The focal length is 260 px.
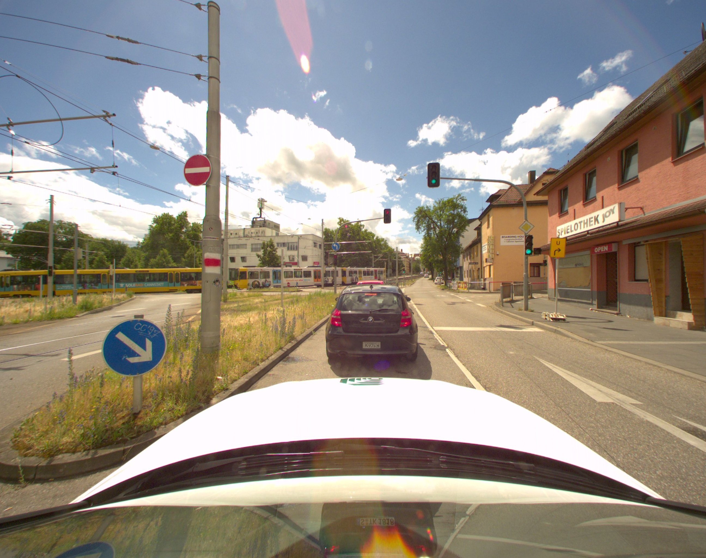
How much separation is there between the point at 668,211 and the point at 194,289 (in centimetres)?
4221

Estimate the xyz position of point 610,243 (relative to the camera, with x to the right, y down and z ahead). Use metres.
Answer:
(9.58, -1.25, 10.03)

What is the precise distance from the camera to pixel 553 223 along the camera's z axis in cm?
1481

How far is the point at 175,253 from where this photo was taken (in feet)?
218

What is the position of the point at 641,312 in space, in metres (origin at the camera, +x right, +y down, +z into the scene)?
(9.53, 1.17, 8.88)

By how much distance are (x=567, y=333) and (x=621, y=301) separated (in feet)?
17.2

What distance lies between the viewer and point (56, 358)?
5326mm

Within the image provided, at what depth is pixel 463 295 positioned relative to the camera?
22524mm

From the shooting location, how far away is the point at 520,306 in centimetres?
1265

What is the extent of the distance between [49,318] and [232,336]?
35.3 ft

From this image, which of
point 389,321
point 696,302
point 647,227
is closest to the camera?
point 389,321

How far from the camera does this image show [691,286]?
23.0 ft

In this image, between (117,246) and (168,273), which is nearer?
(168,273)

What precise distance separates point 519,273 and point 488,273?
3.17 metres

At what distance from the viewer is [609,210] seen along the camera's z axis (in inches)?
361

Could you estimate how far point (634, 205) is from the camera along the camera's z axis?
917 centimetres

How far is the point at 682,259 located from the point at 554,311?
421 cm

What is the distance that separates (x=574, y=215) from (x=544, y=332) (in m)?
8.81

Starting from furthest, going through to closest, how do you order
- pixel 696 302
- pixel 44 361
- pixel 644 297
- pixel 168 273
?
pixel 168 273 > pixel 644 297 > pixel 696 302 > pixel 44 361

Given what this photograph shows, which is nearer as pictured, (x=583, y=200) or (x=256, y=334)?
(x=256, y=334)

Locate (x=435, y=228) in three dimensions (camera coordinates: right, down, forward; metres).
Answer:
(12.36, -7.71, 42.15)

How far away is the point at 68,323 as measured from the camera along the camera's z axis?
998cm
